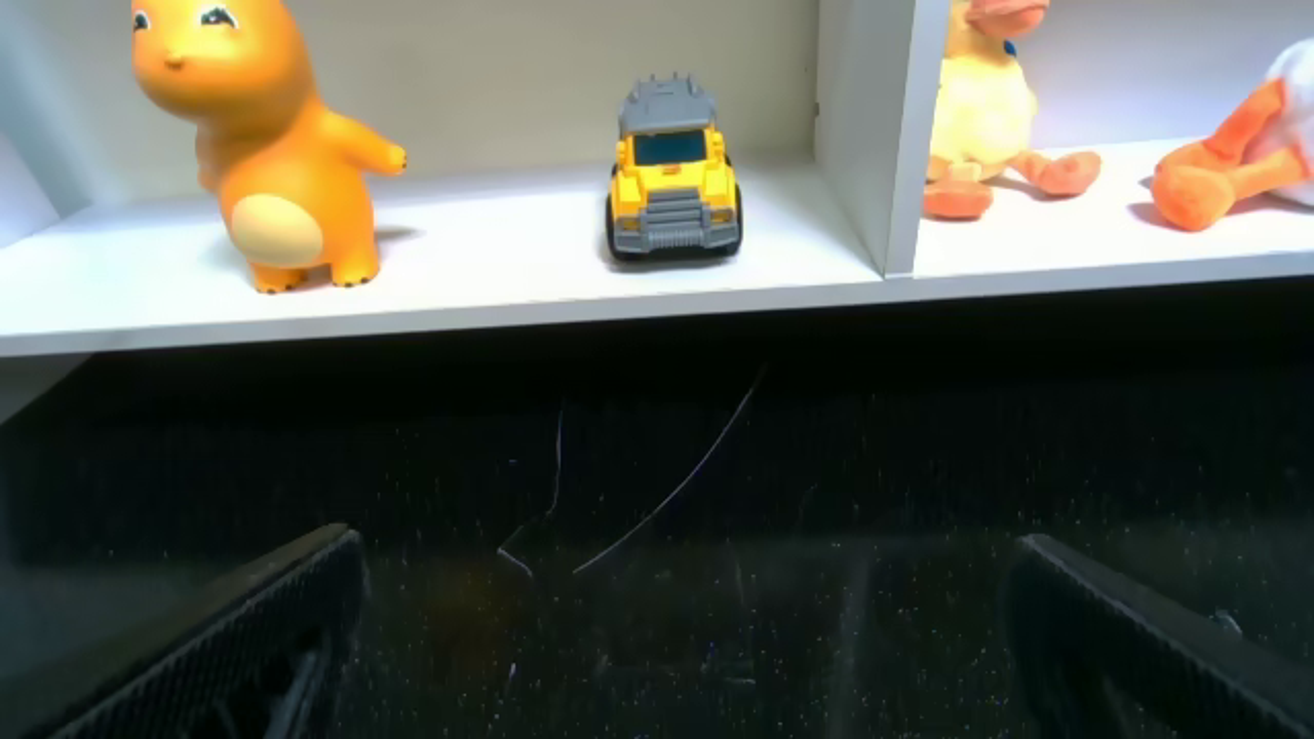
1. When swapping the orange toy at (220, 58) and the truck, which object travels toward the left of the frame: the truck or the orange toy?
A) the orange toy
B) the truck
B
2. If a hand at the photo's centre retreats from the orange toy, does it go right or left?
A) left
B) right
B
